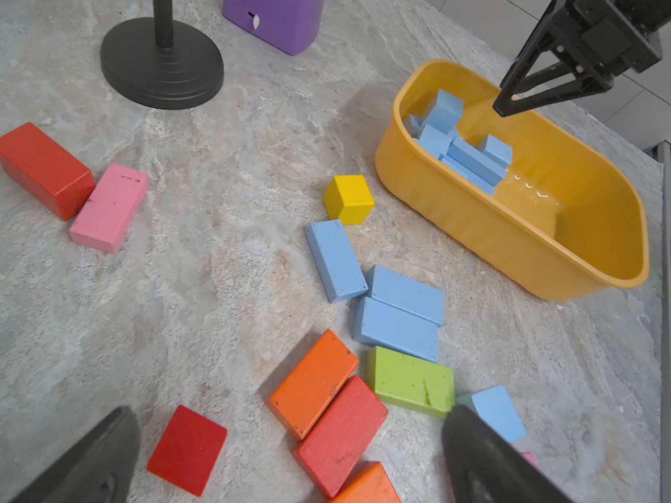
Prompt: State the distance between the gripper fingertips and the lime green brick seen at (410,382). (Unit: mm) A rough figure will do.
Response: 160

Prompt: State the distance between the gripper fingertips and the yellow tray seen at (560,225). (Unit: mm) A rough figure will do.
Response: 389

Prompt: State the distance between the gripper fingertips and the orange brick seen at (299,402). (Unit: mm) A rough figure will do.
Response: 121

Prompt: State the distance between the gripper fingertips and the yellow cube. (Unit: mm) A rough figure will do.
Response: 195

